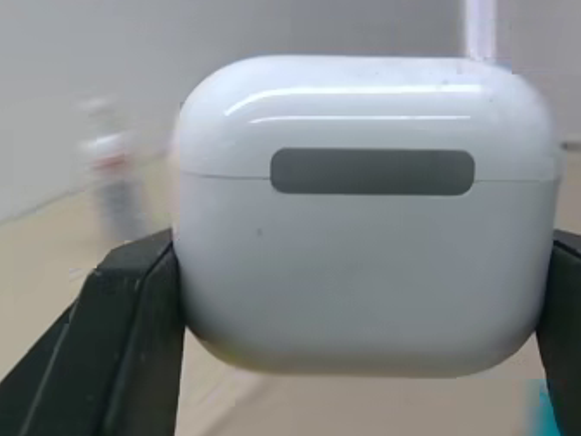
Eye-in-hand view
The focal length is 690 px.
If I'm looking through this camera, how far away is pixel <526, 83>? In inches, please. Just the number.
3.3
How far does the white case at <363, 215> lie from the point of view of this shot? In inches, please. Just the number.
3.2
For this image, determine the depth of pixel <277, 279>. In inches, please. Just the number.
3.4
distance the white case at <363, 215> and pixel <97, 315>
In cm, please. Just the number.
3.3
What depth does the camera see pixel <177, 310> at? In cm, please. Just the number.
9.3
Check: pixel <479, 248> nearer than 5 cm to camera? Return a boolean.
false
